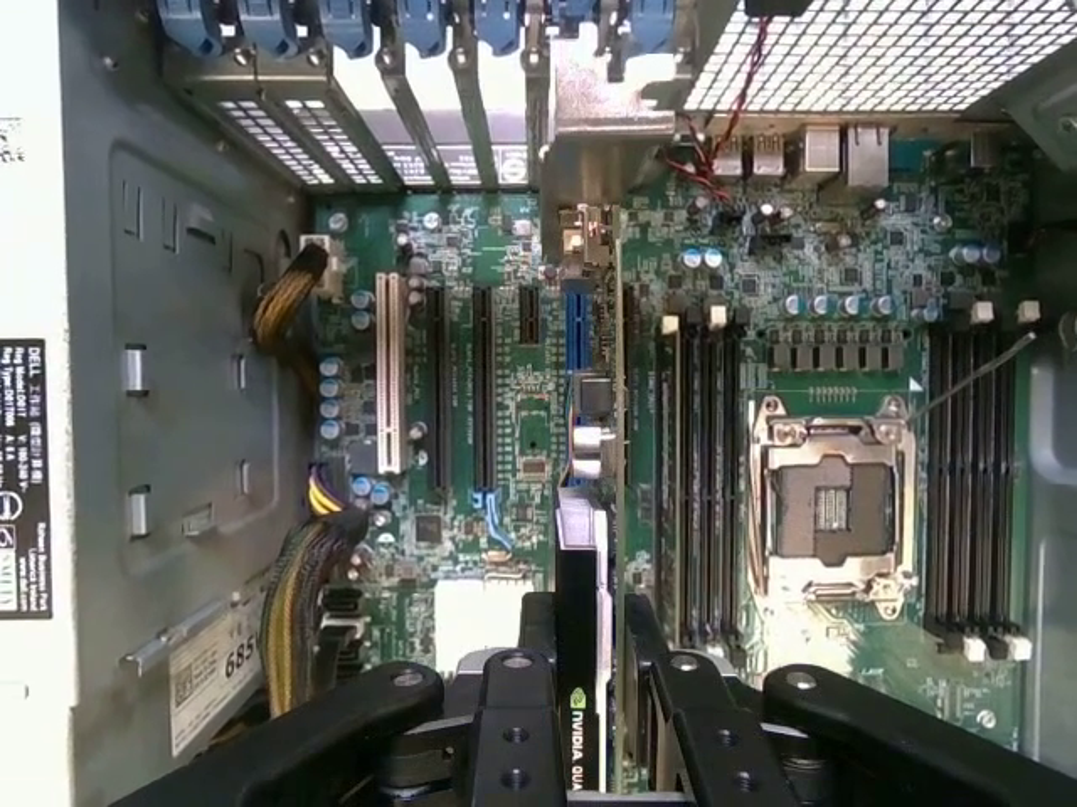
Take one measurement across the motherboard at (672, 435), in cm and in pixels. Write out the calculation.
True span ~ 31.6 cm
Edge pixels: (319, 426), (1025, 444)
Span in the image = sqrt((1025 - 319)**2 + (444 - 426)**2) = 706 px
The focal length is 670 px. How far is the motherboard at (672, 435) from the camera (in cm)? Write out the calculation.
Depth = focal length * true span / span in the image = 670 * 31.6 / 706 = 30.0 cm
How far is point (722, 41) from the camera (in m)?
0.203
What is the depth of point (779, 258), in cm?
29.4
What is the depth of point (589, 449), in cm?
16.4
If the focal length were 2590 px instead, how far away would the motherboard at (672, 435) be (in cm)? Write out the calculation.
Depth = focal length * true span / span in the image = 2590 * 31.6 / 706 = 115.9 cm
